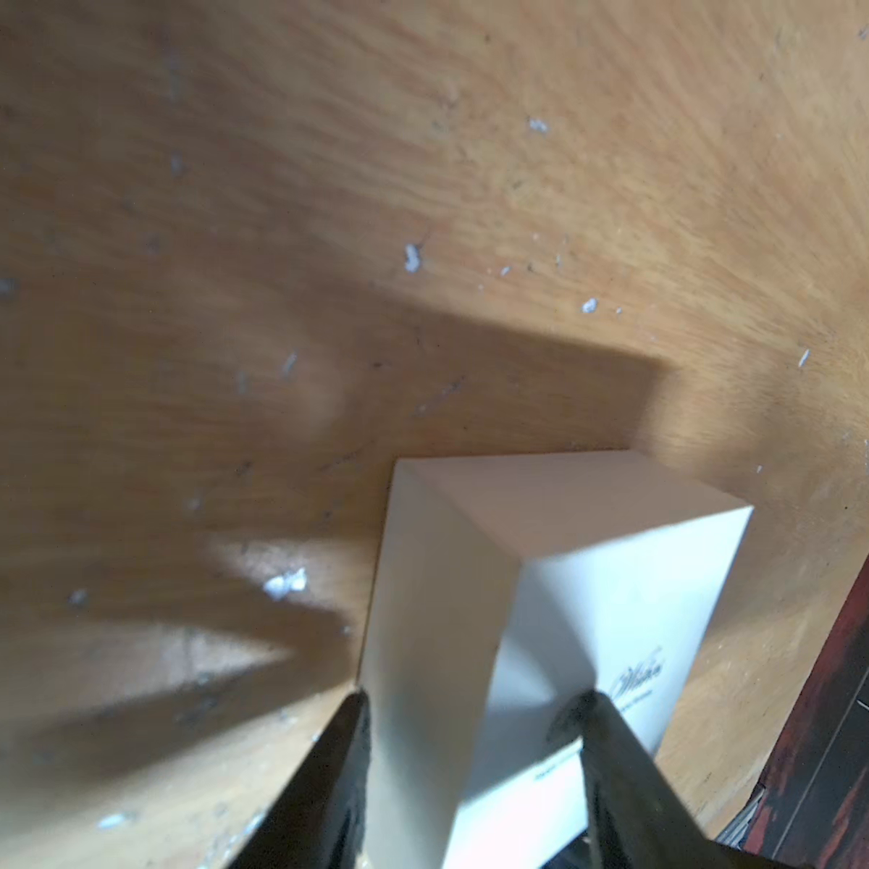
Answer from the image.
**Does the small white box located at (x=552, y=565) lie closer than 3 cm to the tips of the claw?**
Nope

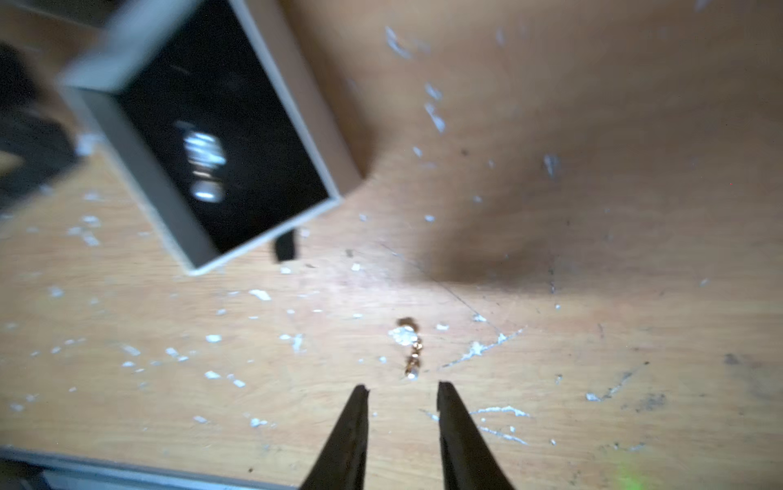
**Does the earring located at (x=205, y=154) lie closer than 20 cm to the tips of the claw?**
Yep

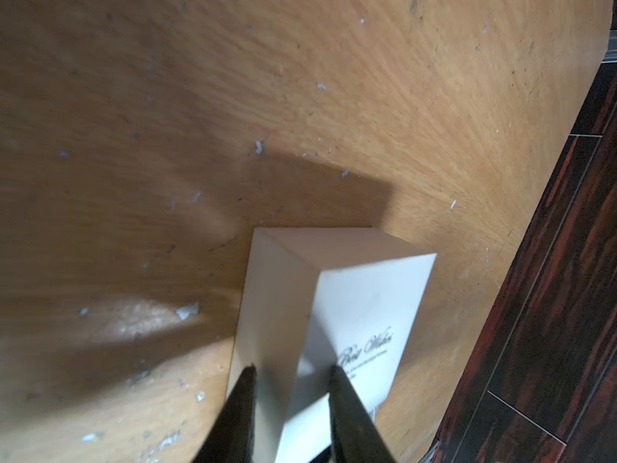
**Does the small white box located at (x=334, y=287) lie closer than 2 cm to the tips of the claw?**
Nope

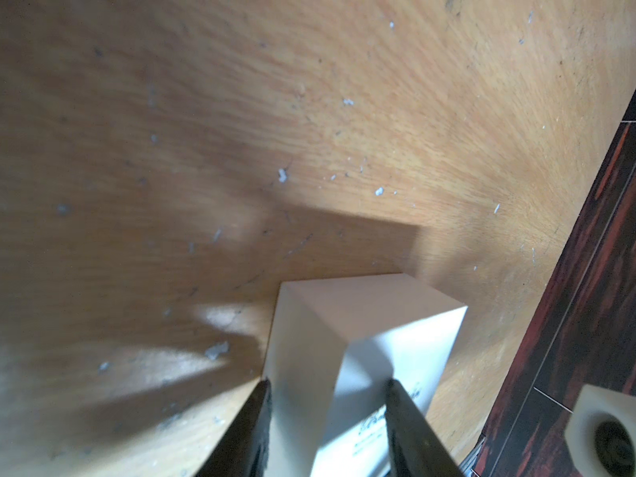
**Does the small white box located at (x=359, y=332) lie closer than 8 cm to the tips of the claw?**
Yep

